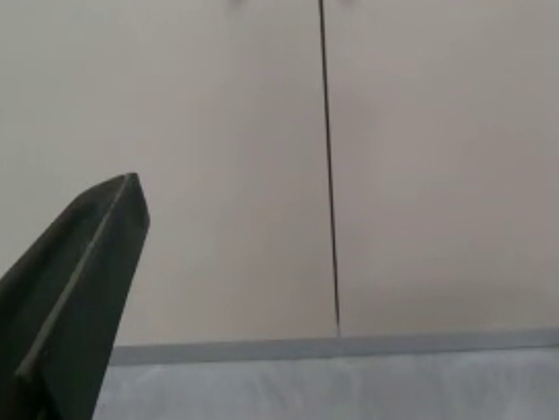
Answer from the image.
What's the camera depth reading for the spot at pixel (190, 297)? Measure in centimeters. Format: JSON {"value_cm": 69.8}
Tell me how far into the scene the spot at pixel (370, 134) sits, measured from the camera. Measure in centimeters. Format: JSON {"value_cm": 55.3}
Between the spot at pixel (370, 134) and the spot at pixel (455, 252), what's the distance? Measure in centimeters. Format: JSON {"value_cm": 17.1}
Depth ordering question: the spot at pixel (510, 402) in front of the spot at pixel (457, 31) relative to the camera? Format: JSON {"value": false}
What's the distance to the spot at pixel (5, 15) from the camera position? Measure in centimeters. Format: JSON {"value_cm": 48.7}
